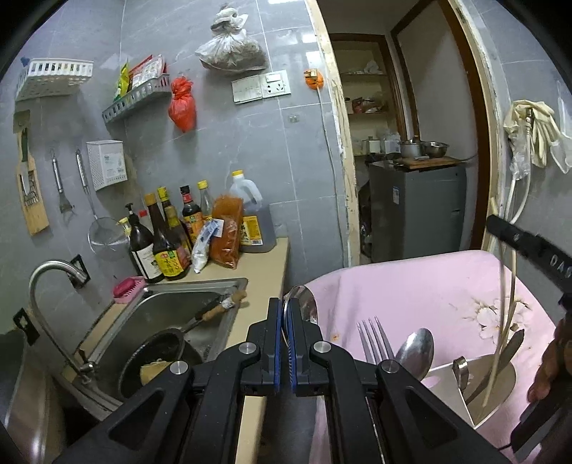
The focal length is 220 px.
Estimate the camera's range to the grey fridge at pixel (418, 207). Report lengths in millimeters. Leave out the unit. 1006
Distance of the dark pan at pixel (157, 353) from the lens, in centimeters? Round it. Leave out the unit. 45
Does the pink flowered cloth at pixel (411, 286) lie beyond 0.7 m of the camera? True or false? False.
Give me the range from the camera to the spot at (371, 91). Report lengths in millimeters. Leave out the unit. 1530
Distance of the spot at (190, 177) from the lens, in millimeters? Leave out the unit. 680
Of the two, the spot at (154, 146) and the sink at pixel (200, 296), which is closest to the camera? sink at pixel (200, 296)
